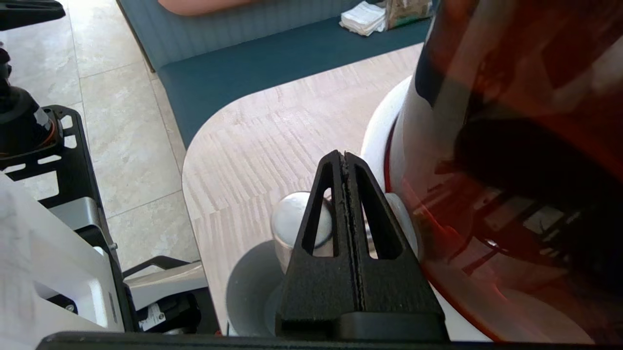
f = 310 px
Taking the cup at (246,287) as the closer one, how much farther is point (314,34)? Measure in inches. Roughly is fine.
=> 36
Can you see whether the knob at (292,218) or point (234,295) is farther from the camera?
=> point (234,295)
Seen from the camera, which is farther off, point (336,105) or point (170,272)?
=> point (170,272)
